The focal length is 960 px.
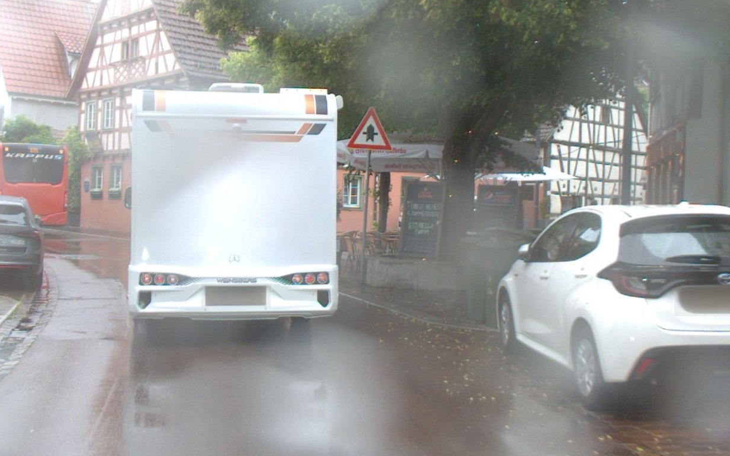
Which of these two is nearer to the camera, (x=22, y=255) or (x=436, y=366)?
(x=436, y=366)

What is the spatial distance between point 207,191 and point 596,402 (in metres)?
4.52

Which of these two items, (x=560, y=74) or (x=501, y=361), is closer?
(x=501, y=361)

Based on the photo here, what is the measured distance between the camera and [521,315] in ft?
30.9

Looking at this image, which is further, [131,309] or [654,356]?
[131,309]

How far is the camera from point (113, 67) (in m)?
37.2

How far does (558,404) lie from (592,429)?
49cm

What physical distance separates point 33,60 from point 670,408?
147 feet

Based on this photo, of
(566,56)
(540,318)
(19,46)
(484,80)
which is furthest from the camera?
(19,46)

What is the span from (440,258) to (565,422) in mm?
8319

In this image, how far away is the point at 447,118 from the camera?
57.9ft

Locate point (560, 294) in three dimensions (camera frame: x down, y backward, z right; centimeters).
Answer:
(54, -828, 165)

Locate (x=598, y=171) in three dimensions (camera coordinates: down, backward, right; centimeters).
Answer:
(-276, -4975, 1193)

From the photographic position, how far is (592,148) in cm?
4930

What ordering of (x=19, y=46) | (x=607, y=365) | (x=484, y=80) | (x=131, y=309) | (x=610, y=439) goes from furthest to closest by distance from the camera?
(x=19, y=46) → (x=484, y=80) → (x=131, y=309) → (x=607, y=365) → (x=610, y=439)

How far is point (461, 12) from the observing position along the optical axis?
12784 mm

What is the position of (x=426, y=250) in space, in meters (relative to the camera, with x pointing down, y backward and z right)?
(0.39, -16.98, 1.08)

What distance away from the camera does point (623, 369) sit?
6.95m

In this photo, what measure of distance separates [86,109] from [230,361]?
31.8 m

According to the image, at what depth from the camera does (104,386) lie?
7.82 m

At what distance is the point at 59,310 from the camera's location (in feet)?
42.9

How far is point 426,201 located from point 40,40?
119ft

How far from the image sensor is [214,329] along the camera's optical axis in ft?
32.4
